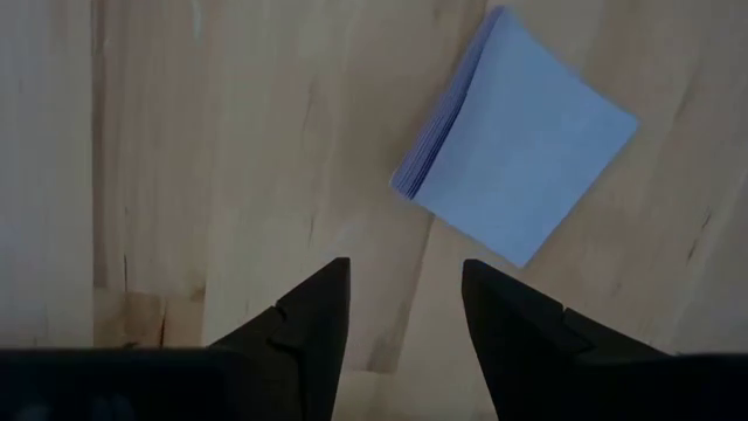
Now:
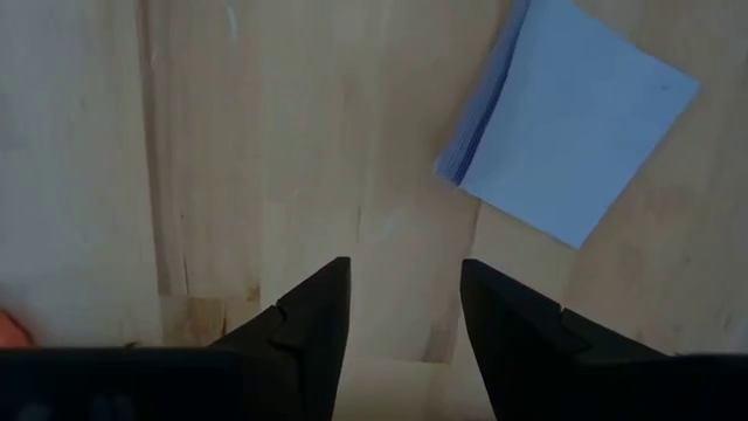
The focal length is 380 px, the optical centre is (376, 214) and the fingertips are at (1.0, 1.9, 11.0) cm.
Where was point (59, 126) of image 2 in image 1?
out of view
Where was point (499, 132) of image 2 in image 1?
[455, 150]
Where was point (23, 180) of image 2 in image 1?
out of view
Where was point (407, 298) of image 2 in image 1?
[355, 308]
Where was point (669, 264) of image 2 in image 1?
[603, 290]
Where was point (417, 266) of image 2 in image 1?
[368, 276]
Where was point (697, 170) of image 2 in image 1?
[633, 202]
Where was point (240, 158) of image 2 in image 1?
[192, 156]
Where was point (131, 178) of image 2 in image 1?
[73, 166]
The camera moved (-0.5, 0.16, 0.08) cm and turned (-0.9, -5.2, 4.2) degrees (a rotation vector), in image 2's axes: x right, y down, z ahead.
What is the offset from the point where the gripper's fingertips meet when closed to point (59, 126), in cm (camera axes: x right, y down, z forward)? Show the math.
Same point in image 1: out of view, so can't triangulate
Estimated depth ≈ 14.9 cm
Right of the camera ≈ -12.6 cm
Down from the camera ≈ -3.5 cm
Offset = (right, down, depth) - fingertips = (-12.6, -3.5, 14.9) - (1.0, 1.9, 11.0) = (-13.6, -5.4, 3.9) cm
Between the fingers? no
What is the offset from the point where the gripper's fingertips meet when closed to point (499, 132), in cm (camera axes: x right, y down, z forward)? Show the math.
Same point in image 1: (455, 150)
Lens distortion: small, but there's too little parallax to triangulate reliably
Estimated depth ≈ 14.9 cm
Right of the camera = (x - centre x) * depth / focal length = (499 - 376) * 14.9 / 380 = 4.8 cm
Down from the camera = (y - centre y) * depth / focal length = (132 - 214) * 14.9 / 380 = -3.2 cm
Offset = (right, down, depth) - fingertips = (4.8, -3.2, 14.9) - (1.0, 1.9, 11.0) = (3.8, -5.1, 3.9) cm
Between the fingers? no
